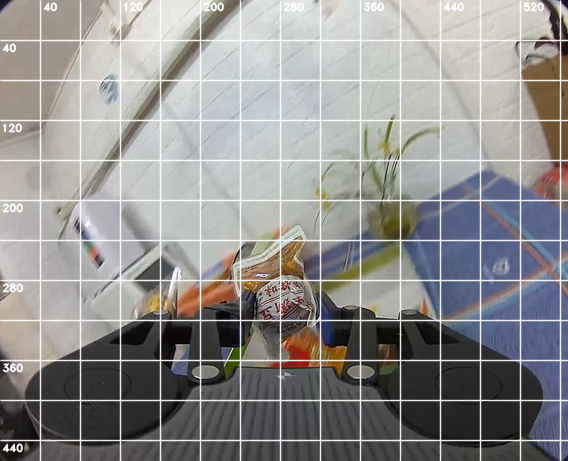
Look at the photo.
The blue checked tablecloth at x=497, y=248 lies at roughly 11.4 inches from the camera.
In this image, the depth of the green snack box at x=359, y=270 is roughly 15.1 inches.
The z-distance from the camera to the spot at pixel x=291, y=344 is 12.1 inches.
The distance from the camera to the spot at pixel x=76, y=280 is 35.3 inches.
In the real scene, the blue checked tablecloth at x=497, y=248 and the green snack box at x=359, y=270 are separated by 8.6 inches, point to point.
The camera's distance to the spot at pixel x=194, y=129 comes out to 27.3 inches.
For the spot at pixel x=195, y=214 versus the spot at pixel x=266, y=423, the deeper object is the spot at pixel x=195, y=214.
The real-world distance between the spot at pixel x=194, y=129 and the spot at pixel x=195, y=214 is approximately 10.6 inches.
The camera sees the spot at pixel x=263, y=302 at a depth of 5.3 inches.
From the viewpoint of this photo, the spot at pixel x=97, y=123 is 30.8 inches away.
